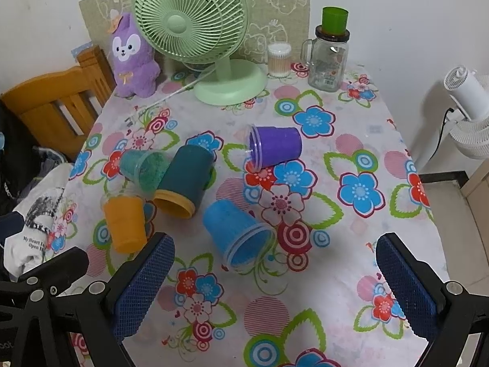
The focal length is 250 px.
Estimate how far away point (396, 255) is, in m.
0.089
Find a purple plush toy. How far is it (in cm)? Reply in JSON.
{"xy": [137, 69], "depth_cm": 49.2}
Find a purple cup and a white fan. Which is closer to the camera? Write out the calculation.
Purple cup: at (271, 145), depth: about 36.9 cm
White fan: at (479, 96), depth: about 48.8 cm
Compare the depths: 36.9 < 48.8
Closer: purple cup
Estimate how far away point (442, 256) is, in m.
0.307
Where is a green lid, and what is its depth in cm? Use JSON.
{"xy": [335, 16], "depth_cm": 40.6}
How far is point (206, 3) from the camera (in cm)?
29.4
